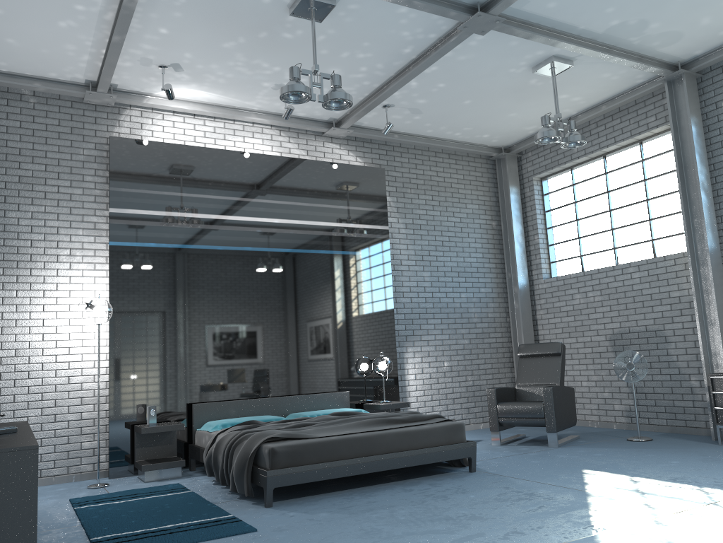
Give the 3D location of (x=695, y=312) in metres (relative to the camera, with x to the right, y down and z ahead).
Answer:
(3.50, 0.43, 6.57)

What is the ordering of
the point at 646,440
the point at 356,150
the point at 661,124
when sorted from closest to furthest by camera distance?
the point at 646,440 < the point at 661,124 < the point at 356,150

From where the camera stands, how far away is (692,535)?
3260 mm

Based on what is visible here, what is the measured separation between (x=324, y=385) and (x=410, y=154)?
344cm

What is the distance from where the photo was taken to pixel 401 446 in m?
5.09

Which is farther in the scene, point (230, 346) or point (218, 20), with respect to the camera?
point (230, 346)

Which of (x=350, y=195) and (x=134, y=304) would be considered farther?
(x=350, y=195)

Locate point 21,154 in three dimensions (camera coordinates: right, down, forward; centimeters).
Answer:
(-343, -118, 631)

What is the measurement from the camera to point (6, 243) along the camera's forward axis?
6123mm

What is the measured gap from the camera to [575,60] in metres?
6.60

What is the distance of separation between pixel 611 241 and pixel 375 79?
3761 millimetres

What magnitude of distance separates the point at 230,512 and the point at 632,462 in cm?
344

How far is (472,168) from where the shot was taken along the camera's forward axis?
9.21 m

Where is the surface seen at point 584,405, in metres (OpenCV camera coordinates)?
(2.91, 1.75, 8.19)

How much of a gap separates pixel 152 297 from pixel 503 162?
17.9 feet

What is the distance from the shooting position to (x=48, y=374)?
20.1ft

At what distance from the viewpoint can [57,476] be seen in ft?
19.8

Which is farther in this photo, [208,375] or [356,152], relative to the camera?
[356,152]

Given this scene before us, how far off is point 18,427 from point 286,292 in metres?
3.47

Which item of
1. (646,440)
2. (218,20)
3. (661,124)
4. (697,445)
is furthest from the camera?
(661,124)

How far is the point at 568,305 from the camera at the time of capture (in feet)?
27.8

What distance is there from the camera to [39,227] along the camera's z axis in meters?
6.28

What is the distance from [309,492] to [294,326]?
2635mm
